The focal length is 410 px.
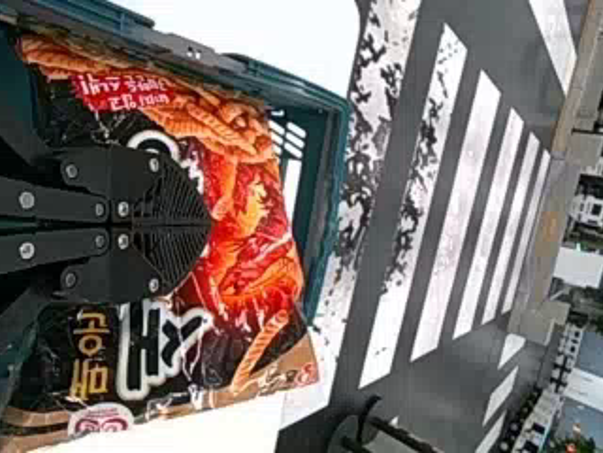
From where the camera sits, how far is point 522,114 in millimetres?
3883

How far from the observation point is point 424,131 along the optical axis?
2401 mm

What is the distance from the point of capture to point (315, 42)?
549mm

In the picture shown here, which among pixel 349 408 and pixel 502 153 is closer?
pixel 349 408

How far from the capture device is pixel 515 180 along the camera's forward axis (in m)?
4.25

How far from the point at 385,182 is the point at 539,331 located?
16.365 ft

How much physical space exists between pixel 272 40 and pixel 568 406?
15471 millimetres

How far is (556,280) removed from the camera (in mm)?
8012

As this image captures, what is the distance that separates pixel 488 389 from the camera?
19.239 ft

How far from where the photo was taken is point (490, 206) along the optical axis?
3.75 metres

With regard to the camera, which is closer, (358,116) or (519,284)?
(358,116)

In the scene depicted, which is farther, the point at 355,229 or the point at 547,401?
the point at 547,401

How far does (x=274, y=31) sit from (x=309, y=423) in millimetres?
2131

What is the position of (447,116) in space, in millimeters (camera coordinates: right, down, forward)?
(953, -720, 2594)

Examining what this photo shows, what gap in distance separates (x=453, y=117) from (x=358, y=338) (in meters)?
1.57

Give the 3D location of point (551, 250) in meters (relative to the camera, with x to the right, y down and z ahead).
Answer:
(4.106, 0.389, 6.407)

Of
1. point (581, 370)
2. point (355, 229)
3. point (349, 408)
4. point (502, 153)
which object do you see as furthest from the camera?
point (581, 370)

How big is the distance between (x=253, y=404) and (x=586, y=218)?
29.053 ft

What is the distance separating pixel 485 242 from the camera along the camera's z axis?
3.88 metres

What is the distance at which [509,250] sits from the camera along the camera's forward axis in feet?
15.63

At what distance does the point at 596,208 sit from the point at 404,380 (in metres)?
6.56

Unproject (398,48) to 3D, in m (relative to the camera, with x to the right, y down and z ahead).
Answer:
(0.484, -0.887, 1.992)

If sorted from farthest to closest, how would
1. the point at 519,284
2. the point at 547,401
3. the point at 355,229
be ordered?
1. the point at 547,401
2. the point at 519,284
3. the point at 355,229
